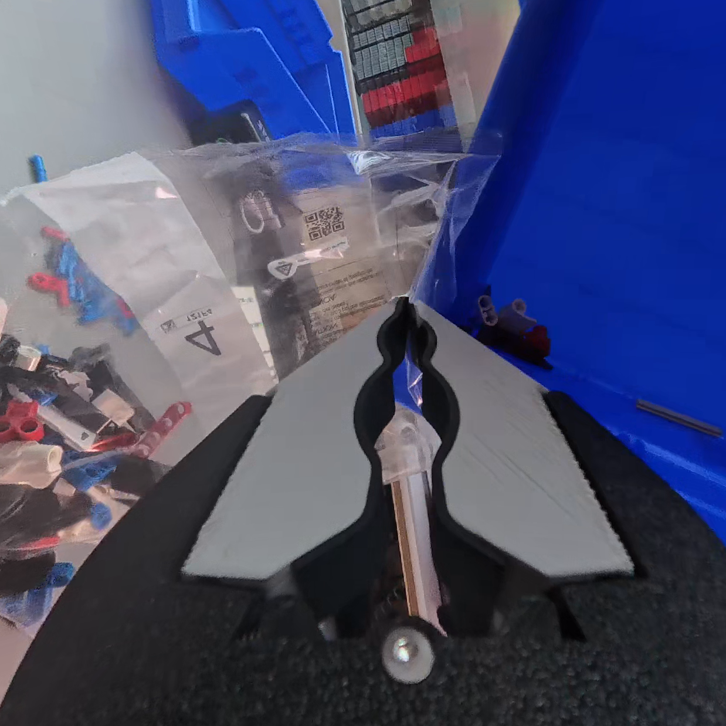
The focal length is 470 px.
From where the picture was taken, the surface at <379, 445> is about 16.4cm away.
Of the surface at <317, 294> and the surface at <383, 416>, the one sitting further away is the surface at <317, 294>.
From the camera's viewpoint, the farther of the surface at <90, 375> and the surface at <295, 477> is the surface at <90, 375>.
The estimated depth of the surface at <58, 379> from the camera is 20.4cm.
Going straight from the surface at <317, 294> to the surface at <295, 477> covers 9.4cm.
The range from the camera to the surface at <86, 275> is 19.2cm.
